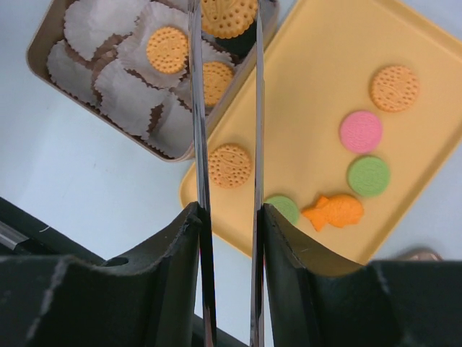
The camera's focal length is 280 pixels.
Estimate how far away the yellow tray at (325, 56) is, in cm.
28.4
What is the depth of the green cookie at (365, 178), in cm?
28.7
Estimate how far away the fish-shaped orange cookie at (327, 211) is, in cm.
28.5
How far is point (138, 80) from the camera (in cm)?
29.5
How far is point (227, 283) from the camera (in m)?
0.335
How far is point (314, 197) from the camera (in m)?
0.314
